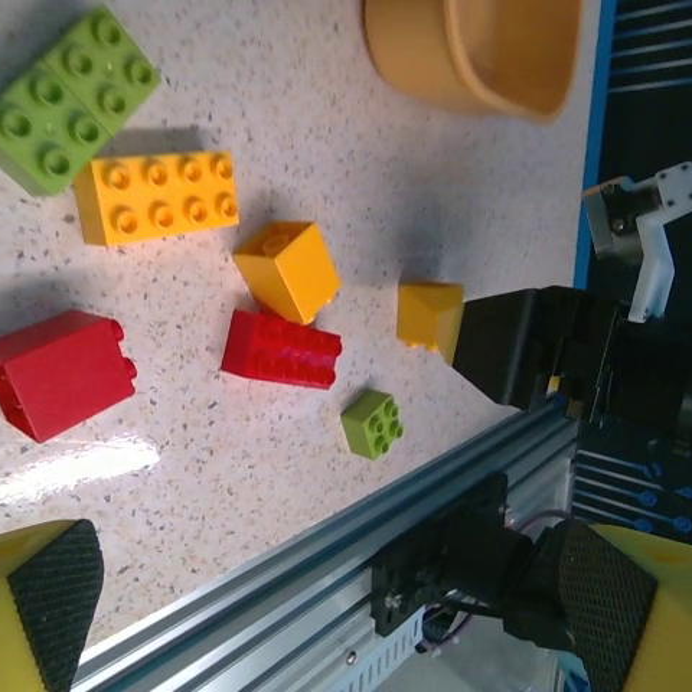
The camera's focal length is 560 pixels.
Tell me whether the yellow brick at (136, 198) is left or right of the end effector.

Left

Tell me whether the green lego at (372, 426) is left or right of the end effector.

Right

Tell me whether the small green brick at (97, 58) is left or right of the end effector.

Left

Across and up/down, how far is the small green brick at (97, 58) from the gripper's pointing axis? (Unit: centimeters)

Left: 8.3 cm and up: 7.4 cm

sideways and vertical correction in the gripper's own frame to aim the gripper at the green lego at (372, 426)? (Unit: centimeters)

Right: 2.5 cm and down: 12.9 cm

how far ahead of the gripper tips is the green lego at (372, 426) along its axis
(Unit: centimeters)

About 21.9 cm

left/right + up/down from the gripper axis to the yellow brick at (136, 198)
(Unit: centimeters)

Left: 7.5 cm and up: 2.6 cm

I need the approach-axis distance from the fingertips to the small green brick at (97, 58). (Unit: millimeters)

About 151 mm

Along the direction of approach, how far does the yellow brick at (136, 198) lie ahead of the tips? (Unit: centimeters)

About 14.7 cm

